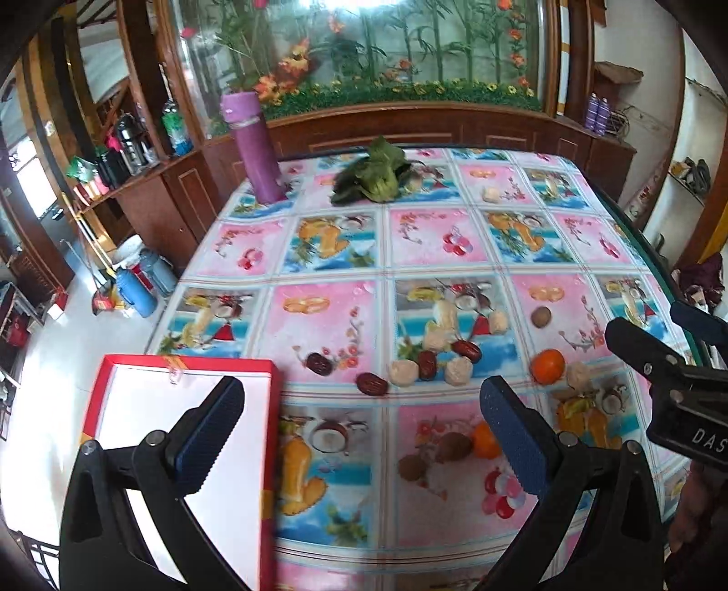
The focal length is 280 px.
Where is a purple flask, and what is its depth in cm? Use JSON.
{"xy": [241, 109], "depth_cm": 34.4}
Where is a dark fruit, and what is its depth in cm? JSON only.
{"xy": [322, 366], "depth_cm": 25.0}
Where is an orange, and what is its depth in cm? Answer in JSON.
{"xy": [547, 366], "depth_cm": 20.6}
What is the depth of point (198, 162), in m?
1.13
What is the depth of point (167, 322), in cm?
30.7
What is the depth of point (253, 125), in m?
0.37
